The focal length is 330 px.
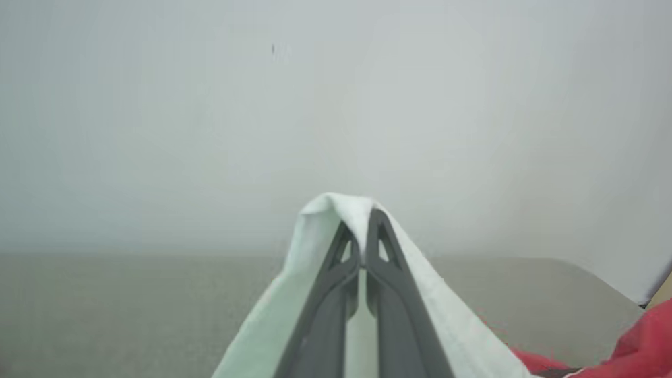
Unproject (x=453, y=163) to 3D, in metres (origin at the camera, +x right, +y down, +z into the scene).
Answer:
(0.226, -0.049, 0.612)

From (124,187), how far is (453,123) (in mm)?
536

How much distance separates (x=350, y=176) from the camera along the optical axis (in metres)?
0.57

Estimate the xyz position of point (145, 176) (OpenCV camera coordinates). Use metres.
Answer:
(-0.270, -0.017, 0.479)

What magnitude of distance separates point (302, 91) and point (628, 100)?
740mm

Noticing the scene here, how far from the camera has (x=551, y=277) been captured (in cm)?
55.5

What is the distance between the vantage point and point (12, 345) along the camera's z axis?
242 millimetres

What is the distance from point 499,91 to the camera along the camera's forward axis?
58.1 cm

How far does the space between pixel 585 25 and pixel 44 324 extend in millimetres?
883

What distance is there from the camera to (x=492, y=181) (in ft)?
2.15

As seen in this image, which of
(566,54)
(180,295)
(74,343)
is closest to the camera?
(74,343)

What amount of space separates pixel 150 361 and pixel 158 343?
0.02 m

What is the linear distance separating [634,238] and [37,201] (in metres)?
1.38

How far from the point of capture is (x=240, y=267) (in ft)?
1.28

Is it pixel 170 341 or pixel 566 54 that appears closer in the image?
pixel 170 341

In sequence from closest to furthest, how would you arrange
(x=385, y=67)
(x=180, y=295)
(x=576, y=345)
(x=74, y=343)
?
(x=74, y=343) < (x=180, y=295) < (x=576, y=345) < (x=385, y=67)

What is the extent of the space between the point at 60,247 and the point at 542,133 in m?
0.86

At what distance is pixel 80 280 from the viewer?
32.0 cm

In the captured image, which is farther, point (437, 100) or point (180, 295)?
point (437, 100)

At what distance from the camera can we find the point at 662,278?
1.03m

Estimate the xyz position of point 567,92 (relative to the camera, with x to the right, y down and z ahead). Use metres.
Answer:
(0.470, -0.196, 0.625)

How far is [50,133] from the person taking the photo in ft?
1.40

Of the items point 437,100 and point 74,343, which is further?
point 437,100
